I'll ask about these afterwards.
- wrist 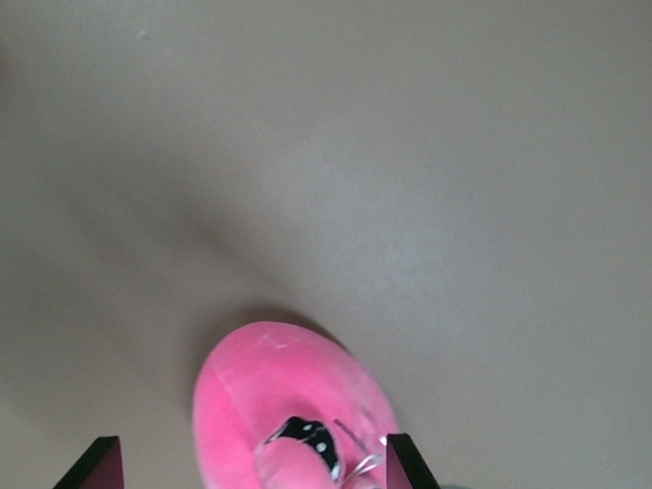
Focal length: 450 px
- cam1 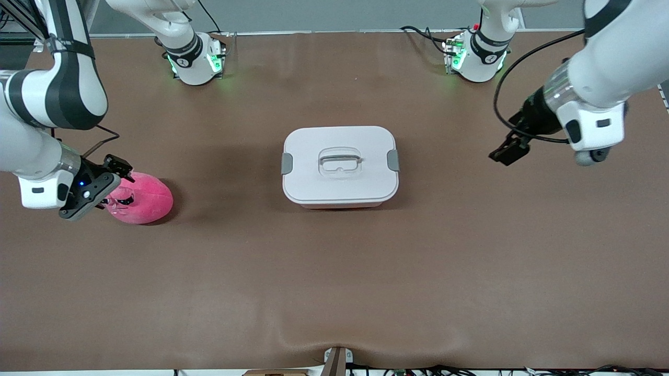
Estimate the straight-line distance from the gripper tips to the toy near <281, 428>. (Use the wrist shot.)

102mm.

